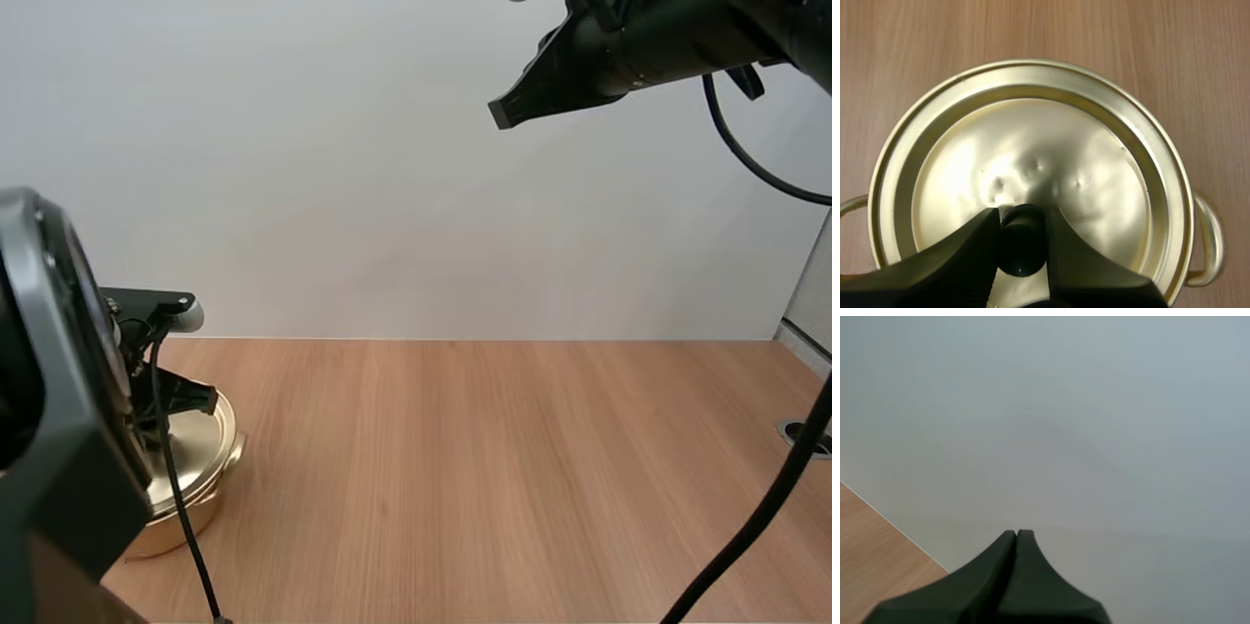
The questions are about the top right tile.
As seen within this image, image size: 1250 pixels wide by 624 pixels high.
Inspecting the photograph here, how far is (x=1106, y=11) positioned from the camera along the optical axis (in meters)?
0.230

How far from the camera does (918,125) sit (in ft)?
0.493

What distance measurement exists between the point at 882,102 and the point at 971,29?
4.44 inches

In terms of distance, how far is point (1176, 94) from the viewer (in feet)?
0.713

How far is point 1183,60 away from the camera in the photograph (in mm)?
220

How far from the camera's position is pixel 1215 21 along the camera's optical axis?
0.221 meters

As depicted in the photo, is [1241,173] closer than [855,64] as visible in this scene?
Yes

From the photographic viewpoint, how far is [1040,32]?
0.766ft

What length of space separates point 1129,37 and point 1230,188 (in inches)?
6.19

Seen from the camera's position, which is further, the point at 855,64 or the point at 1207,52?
the point at 855,64

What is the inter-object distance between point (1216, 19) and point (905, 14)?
0.973 feet

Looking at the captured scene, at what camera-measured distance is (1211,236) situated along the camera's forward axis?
120 mm

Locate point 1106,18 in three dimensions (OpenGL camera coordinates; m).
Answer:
(0.053, 0.125, -0.229)

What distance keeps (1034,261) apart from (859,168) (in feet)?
0.720

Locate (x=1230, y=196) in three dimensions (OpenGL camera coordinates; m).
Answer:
(0.151, -0.036, -0.205)

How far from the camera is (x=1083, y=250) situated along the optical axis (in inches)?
2.94

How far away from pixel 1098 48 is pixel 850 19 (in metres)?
0.252

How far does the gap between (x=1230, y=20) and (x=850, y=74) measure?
36.3 cm

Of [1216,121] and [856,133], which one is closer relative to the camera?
[1216,121]

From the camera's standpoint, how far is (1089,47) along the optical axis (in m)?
0.228

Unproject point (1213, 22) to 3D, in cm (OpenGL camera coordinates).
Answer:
(14.6, 11.7, -22.1)
